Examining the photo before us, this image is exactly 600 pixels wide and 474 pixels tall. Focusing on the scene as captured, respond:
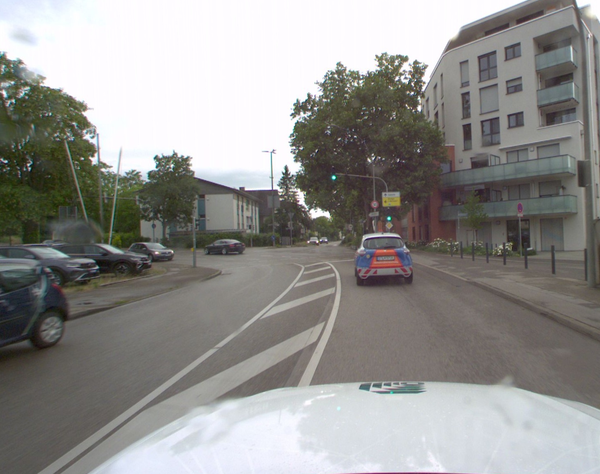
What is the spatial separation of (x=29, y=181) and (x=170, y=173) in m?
23.2

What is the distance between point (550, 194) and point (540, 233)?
3243 mm

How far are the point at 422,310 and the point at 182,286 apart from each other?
10257mm

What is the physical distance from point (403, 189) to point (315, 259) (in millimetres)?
9434

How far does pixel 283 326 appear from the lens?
711 centimetres

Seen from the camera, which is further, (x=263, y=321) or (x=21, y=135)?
(x=21, y=135)

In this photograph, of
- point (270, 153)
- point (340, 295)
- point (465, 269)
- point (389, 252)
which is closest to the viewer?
point (340, 295)

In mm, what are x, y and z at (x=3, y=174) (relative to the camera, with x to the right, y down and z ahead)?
(-20054, -4371, 33300)

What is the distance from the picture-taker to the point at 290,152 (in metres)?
34.9

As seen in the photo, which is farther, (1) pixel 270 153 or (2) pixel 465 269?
(1) pixel 270 153

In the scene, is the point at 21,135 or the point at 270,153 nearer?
the point at 21,135

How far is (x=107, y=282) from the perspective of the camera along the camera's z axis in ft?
58.9

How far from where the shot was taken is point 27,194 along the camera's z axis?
32.8m

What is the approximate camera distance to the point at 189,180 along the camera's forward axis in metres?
59.0

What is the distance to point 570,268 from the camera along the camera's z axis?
45.4ft

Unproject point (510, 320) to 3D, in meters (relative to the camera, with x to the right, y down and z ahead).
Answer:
(3.54, 1.40, 6.14)

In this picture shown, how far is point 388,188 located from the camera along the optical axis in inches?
1237

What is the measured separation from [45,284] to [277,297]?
4.69 meters

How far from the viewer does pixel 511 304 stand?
7452 millimetres

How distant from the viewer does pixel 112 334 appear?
788 cm

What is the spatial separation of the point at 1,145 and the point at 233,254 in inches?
717

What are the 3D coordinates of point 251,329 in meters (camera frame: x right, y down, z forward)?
(-0.72, 1.54, 7.11)

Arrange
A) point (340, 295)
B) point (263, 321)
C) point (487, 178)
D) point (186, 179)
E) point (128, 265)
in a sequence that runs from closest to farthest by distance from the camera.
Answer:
point (263, 321) < point (340, 295) < point (128, 265) < point (487, 178) < point (186, 179)
